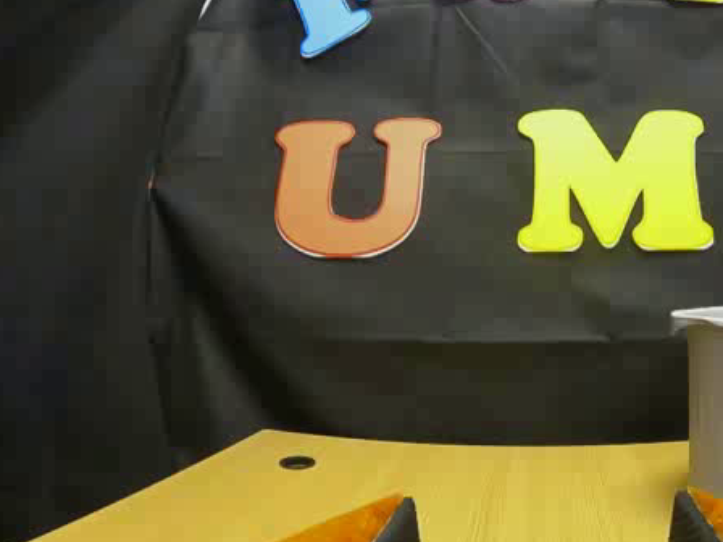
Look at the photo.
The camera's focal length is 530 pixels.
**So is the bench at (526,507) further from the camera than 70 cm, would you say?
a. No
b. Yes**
a

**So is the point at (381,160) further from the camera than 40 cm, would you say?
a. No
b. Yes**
b

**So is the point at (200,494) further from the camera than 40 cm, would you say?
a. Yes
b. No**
a

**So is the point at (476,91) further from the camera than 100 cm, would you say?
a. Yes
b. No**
b

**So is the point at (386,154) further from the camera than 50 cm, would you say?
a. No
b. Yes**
b

